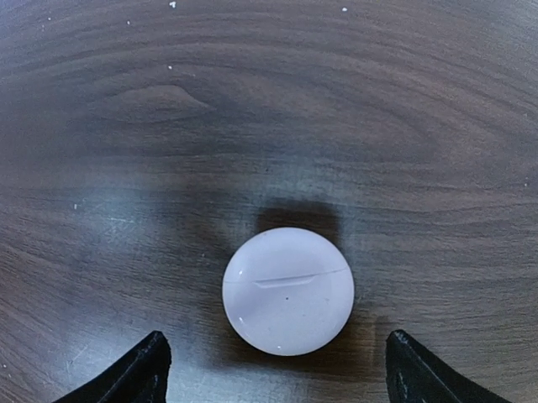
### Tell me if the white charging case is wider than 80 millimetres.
no

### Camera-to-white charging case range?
95 millimetres

